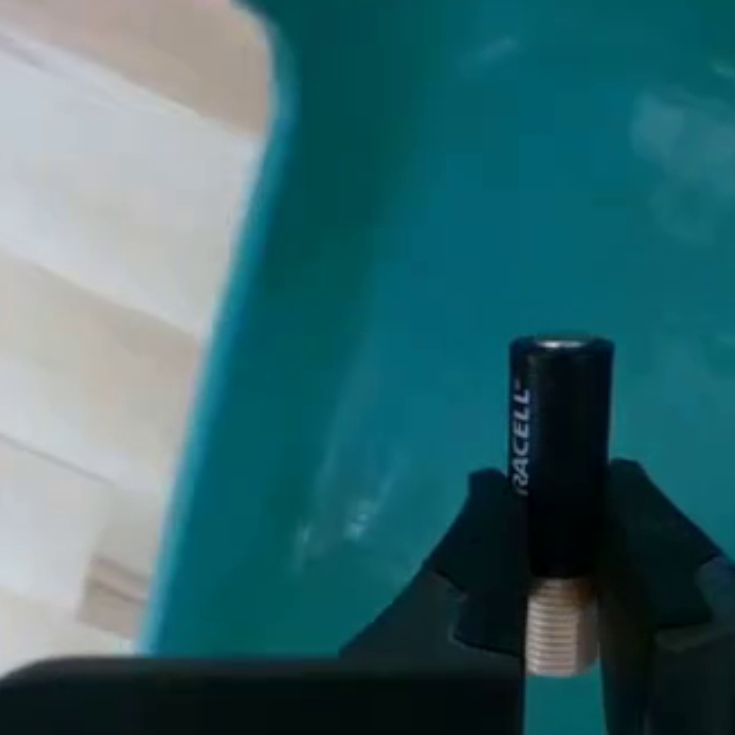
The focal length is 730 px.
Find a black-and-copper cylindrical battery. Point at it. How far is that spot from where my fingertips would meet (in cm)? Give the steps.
Where the fingertips would meet: at (526, 511), depth ≈ 10.9 cm
Black-and-copper cylindrical battery: at (560, 422), depth ≈ 9.4 cm
Forward = object depth - fingertip depth = 9.4 - 10.9 = -1.5 cm
Right of the fingertips ≈ 0.3 cm
Down from the fingertips ≈ -1.4 cm
Straight-line distance = √(forward² + right² + down²) = √((-1.5)² + 0.3² + (-1.4)²) = 2.1 cm
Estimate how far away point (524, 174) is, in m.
0.13
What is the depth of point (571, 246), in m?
0.14
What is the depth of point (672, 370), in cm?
14.4
